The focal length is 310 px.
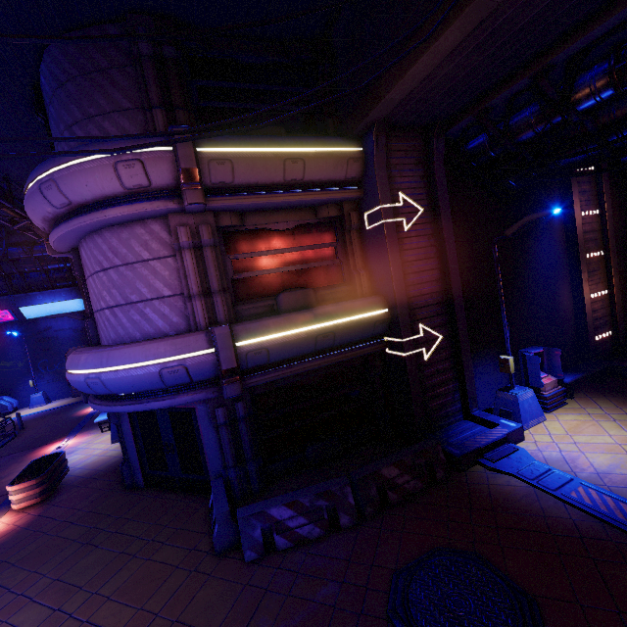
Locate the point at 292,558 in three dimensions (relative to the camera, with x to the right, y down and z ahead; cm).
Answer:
(-42, 491, 628)

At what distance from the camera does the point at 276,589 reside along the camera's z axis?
569 cm

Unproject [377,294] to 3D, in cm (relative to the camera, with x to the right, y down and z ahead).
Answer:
(199, -59, 972)

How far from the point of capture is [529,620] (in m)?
4.43

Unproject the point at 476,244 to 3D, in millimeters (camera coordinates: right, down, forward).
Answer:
(5536, -2344, 10641)

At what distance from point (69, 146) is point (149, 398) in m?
6.83

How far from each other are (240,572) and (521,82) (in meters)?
12.3

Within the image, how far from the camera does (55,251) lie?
9.54m

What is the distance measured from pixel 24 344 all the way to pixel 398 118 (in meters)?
30.6

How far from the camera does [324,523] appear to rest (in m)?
6.70

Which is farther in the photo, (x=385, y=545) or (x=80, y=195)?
(x=80, y=195)

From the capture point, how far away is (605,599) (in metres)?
4.60

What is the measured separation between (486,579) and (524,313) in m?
9.22

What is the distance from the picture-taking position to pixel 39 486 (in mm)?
10125

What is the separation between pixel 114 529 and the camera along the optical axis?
26.8 ft

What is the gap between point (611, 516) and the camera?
585 cm

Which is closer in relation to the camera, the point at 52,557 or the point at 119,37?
the point at 119,37

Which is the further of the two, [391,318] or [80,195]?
[391,318]

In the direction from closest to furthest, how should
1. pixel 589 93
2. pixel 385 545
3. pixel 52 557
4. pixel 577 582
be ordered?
pixel 577 582 < pixel 385 545 < pixel 589 93 < pixel 52 557

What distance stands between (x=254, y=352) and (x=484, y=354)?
7.96 m

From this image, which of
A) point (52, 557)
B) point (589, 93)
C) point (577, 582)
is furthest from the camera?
point (52, 557)

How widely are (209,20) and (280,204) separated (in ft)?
16.7

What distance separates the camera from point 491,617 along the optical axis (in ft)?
14.9
